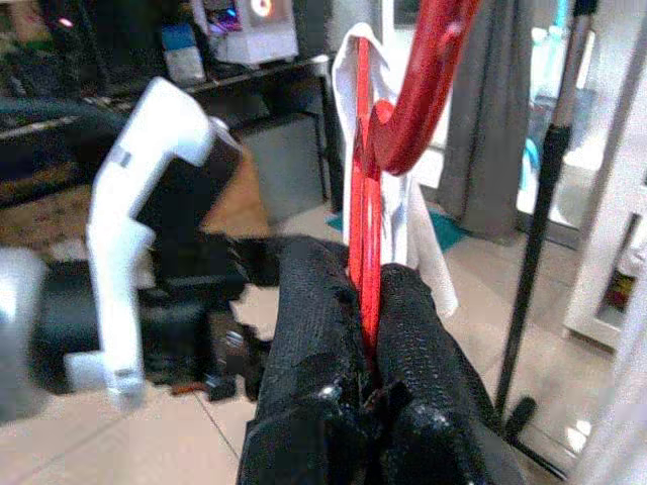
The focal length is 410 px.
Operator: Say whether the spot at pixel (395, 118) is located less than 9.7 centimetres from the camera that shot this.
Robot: Yes.
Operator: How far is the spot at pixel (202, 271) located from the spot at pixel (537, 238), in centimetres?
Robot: 59.2 centimetres.
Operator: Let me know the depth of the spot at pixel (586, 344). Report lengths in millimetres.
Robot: 1057 millimetres.
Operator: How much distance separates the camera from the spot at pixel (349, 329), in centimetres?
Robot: 6.5 centimetres.
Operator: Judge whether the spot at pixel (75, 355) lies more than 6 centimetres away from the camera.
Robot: Yes.
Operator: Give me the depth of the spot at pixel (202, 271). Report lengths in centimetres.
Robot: 17.0 centimetres.
